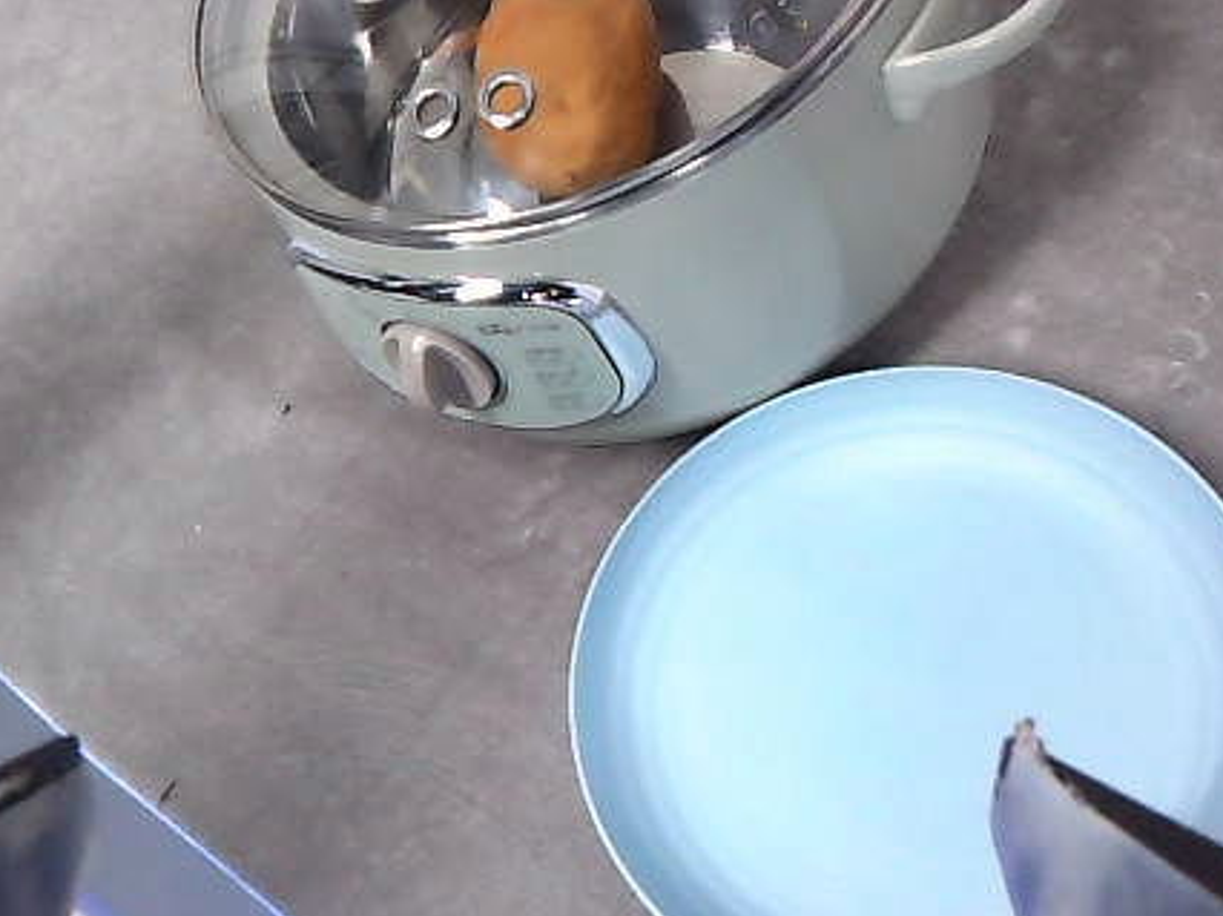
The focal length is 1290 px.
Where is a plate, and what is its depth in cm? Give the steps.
Pixel: (928, 702)
Edges: (650, 909), (1198, 472)
Size in pixels = √((1198 − 650)² + (909 − 472)²) = 701 px
Actual size ≈ 20.1 cm
Distance from the camera = focal length × actual size / size in pixels = 1290 × 20.1 / 701 = 37.0 cm
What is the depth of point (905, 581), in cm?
40.6
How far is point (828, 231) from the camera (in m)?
0.375
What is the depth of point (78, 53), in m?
0.687
